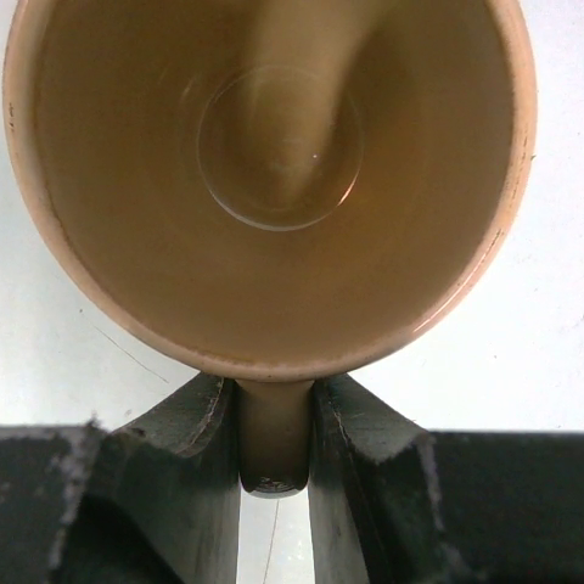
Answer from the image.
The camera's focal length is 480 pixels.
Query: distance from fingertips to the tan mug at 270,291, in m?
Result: 0.032 meters.
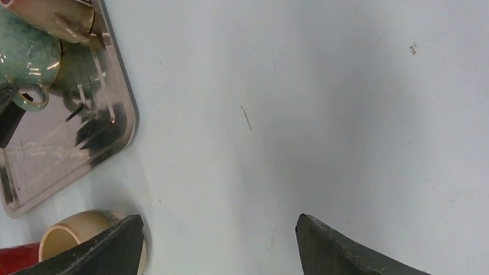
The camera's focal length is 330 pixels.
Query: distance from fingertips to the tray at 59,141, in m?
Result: 0.407 meters.
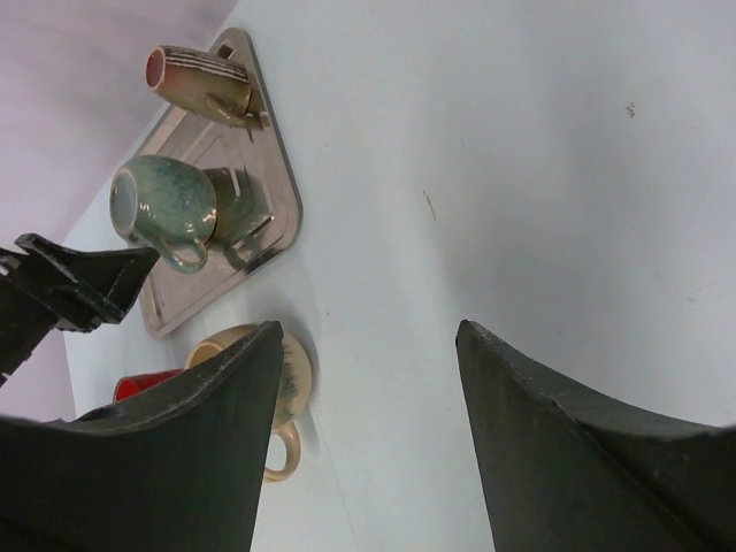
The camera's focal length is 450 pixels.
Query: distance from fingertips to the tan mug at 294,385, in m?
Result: 0.256 meters.
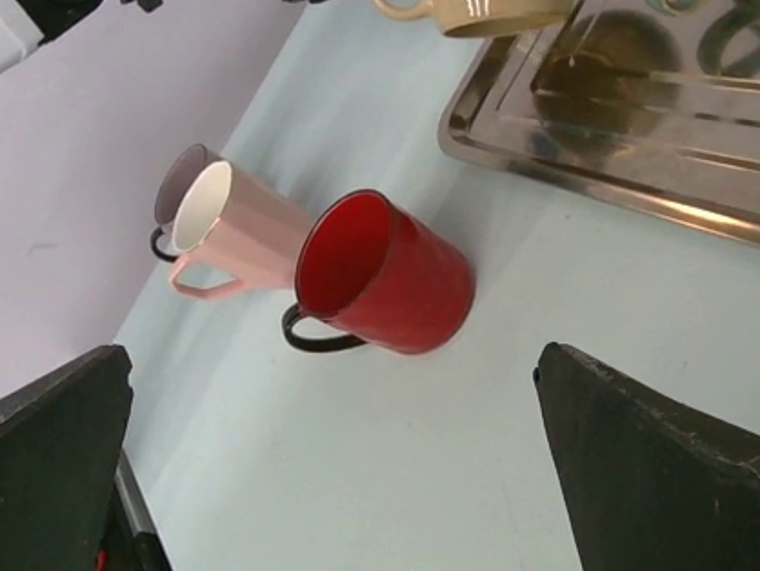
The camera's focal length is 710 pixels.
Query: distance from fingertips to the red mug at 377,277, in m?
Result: 0.266 meters.
